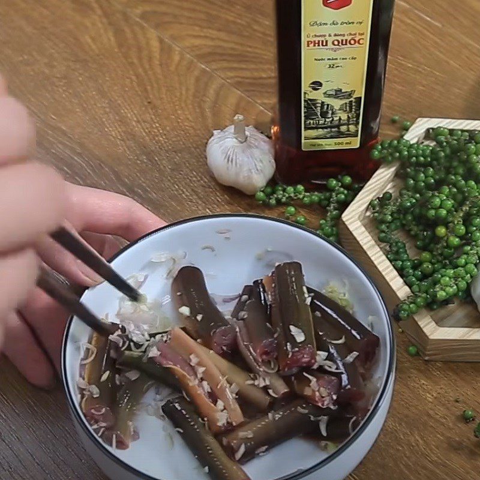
the surface at (230, 192) or the chopstick seen at (95, 261) farther away: The surface at (230, 192).
line length the surface at (230, 192) to the surface at (71, 99): 6.3in.
the green peppercorn cluster seen at (304, 198) camera distance: 31.1in.
estimated depth of the surface at (218, 197): 31.6in.
lens-to-marinated eel seen at (274, 429) distance: 24.9in.
the garlic bulb seen at (240, 156) z distance from camera: 30.9in.
sensor-to-surface at (295, 82) distance: 29.5in.
depth of the surface at (71, 99): 34.1in.
